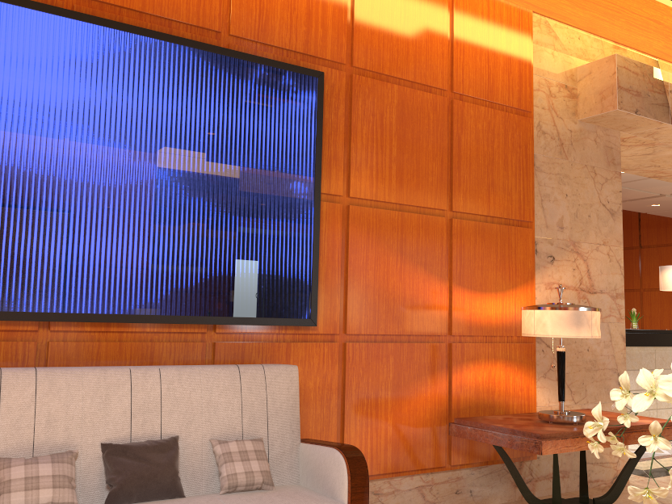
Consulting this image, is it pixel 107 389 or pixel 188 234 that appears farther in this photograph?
pixel 188 234

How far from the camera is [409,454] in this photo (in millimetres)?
4304

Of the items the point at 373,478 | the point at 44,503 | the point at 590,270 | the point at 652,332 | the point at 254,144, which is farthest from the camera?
the point at 652,332

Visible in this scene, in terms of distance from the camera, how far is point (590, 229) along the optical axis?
17.8 feet

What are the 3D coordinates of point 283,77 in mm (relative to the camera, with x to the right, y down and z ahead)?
(-289, -967, 3955)

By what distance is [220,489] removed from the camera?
3.29m

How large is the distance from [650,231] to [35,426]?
12.4 meters

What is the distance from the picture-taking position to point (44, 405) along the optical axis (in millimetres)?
2981

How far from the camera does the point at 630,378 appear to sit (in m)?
8.05

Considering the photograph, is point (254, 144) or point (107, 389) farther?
point (254, 144)

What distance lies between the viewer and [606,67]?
5239mm

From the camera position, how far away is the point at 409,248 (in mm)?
4411

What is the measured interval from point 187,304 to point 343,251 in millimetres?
1019

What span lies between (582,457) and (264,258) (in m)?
2.46

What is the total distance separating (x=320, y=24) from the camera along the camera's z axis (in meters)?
4.17

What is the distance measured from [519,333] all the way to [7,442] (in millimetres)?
3237

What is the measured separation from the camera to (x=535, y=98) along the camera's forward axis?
5196 millimetres

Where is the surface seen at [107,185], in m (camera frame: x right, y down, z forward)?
(-1.08, -0.32, 3.40)

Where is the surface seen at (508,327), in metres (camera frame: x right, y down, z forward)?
(1.16, 0.51, 4.82)

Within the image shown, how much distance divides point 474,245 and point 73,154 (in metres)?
2.57

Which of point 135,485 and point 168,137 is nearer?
point 135,485

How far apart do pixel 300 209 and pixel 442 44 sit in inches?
63.9

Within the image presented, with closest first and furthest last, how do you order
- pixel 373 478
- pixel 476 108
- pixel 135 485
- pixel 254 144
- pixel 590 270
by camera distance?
pixel 135 485 < pixel 254 144 < pixel 373 478 < pixel 476 108 < pixel 590 270
